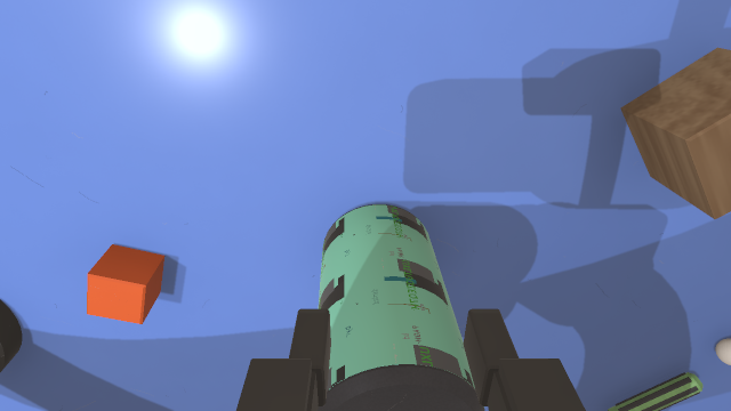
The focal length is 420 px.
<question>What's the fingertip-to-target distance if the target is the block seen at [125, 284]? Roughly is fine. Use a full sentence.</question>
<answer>From the fingertips, the distance to the block seen at [125, 284] comes to 178 millimeters.</answer>
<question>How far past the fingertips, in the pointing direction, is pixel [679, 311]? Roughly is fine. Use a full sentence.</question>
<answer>Ignoring sideways offset, pixel [679, 311] is ahead of the fingertips along the gripper's pointing direction by 138 millimeters.</answer>
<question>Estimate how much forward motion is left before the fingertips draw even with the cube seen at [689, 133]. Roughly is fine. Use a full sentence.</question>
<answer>The fingertips would draw level with the cube seen at [689, 133] after a forward move of 86 millimeters.</answer>
